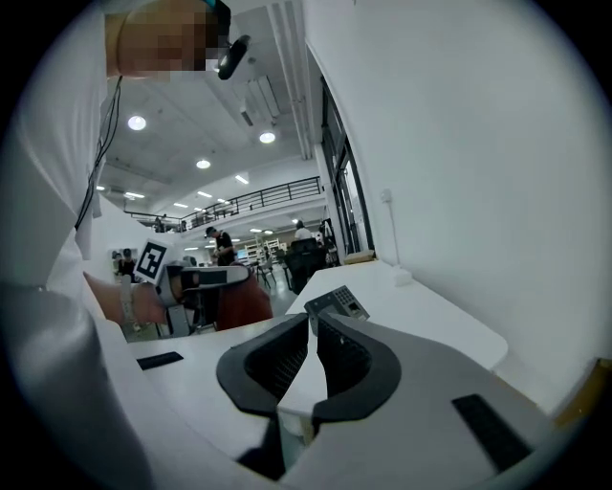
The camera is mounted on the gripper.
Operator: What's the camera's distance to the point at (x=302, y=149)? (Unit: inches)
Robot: Maybe 185.0 in.
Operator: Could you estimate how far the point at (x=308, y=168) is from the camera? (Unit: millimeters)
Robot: Its depth is about 5162 mm.
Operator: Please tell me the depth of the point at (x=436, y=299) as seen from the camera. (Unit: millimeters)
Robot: 410 mm.
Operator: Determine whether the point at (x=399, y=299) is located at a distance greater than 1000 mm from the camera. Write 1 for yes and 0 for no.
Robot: 0
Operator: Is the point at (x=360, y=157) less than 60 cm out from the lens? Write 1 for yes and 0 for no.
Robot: 0
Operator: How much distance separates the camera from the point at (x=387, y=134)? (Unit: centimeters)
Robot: Estimated at 66.3 cm.
